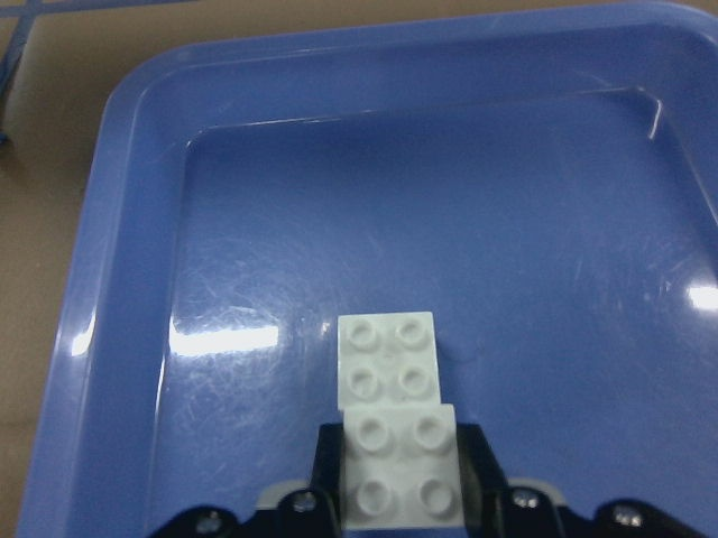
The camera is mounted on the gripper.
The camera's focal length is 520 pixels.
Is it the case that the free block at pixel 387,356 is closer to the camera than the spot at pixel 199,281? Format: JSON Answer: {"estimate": true}
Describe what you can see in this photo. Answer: A dark gripper at the bottom edge holds a white toy brick with round studs on top. Just beyond it is another white studded brick, and both are over a blue tray with rounded corners. The tray rests on a brownish surface, and bright light reflects off its shiny bottom.
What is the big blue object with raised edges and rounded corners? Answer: A tray
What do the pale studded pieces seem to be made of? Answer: They seem to be made of plastic.
